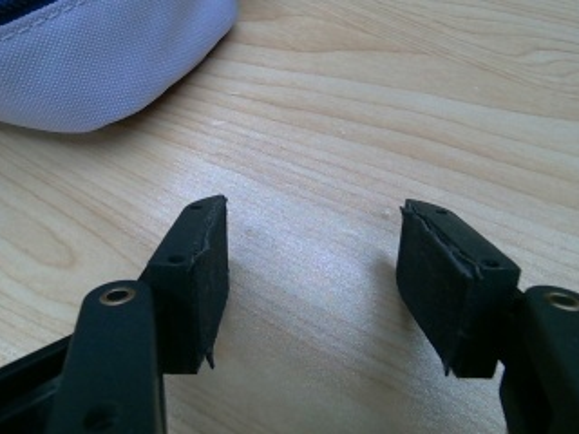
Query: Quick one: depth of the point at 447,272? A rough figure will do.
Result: 3 inches, roughly.
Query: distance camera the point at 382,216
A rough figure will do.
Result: Somewhere near 5 inches.
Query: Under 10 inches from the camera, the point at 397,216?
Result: Yes.
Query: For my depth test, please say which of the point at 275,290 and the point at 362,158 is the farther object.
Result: That would be the point at 362,158.
